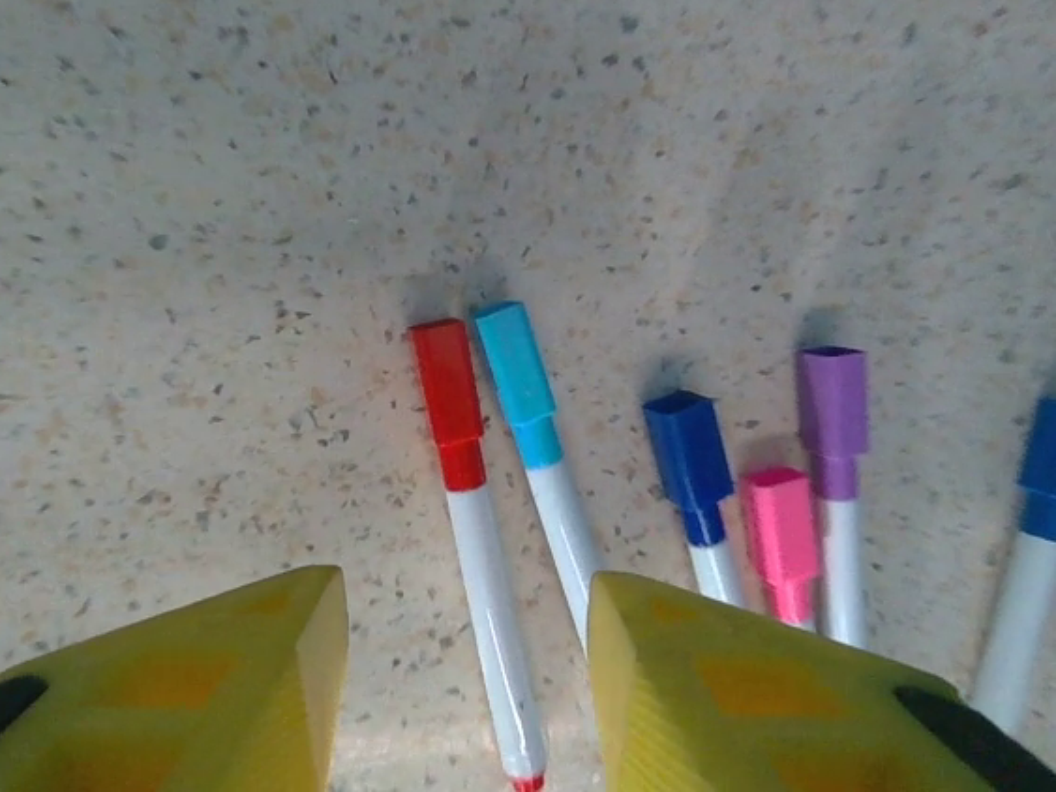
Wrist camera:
Is the dark blue cap at pixel 683,425 too wide to fit between gripper fingers that open to 3.2 centimeters? Write 1 for yes and 0 for no. 0
To reach the red cap at pixel 441,342, does the dark blue cap at pixel 683,425 need to go left or right, judging by the image? Left
If the robot picked up the light blue cap at pixel 503,327, would it need to carry it left or right to reach the pink cap at pixel 779,509? Right
I need the image direction: is the pink cap at pixel 779,509 up or down from the light blue cap at pixel 503,327 in this shot? Down
